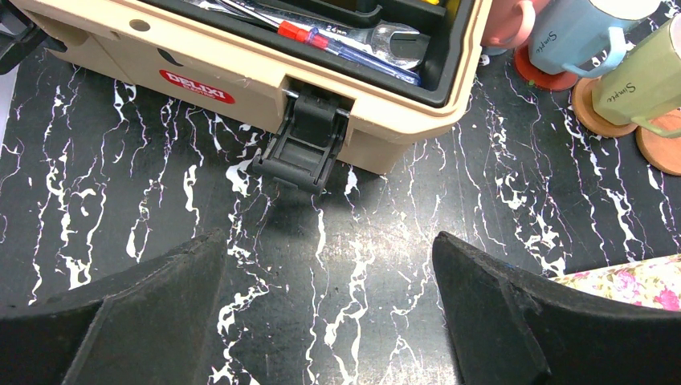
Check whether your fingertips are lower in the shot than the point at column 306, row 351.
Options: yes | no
no
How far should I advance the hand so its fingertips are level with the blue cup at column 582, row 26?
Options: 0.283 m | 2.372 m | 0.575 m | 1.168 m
0.283 m
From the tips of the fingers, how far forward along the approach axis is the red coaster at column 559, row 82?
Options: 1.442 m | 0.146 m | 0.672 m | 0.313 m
0.313 m
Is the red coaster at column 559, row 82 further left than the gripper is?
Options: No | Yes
No
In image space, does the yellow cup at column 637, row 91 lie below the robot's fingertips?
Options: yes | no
no
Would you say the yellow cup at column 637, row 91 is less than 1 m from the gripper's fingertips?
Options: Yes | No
Yes
